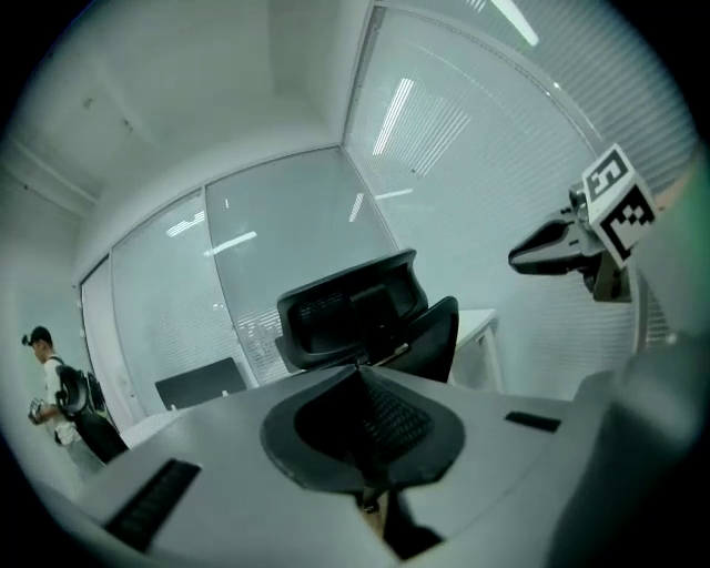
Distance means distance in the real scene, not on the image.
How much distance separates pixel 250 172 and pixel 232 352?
1.43 m

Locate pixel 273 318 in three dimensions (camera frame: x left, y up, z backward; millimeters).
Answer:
(539, -230, -1022)

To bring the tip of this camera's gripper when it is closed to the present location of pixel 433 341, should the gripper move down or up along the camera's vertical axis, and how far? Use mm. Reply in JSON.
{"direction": "down", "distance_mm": 86}

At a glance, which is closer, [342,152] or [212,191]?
[212,191]

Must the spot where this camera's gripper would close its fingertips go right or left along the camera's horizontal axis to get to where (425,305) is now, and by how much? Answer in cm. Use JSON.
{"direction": "right", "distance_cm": 15.6}

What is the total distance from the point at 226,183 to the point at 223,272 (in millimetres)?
786

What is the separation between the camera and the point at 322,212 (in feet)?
3.97

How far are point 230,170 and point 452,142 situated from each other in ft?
5.45

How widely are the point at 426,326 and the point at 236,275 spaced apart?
1.19 m

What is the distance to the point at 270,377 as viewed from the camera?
954 millimetres

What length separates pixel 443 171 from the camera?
67.2cm

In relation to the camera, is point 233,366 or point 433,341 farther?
point 233,366

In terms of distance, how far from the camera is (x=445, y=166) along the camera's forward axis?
0.65 m

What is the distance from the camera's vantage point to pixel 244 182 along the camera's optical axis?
3.649 feet

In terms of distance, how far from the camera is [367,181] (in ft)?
4.14

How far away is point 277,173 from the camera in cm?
118.6

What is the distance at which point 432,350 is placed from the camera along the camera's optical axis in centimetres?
38.3

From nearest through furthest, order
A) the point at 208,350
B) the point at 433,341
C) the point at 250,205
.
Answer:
the point at 433,341 → the point at 208,350 → the point at 250,205

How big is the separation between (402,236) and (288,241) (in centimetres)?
81.9

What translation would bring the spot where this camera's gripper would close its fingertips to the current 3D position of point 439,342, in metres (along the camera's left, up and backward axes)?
(-0.210, -0.098, -0.285)

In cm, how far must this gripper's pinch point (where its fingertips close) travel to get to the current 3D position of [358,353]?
19.4

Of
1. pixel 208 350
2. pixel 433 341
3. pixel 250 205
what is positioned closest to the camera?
pixel 433 341

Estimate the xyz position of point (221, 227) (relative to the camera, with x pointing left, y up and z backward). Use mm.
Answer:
(1008, 421, -1025)

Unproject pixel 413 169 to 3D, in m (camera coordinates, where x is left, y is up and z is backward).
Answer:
(-0.329, 0.659, -0.822)

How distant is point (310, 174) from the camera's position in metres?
1.24

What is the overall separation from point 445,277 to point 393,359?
0.83 meters

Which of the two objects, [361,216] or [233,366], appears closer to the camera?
[233,366]
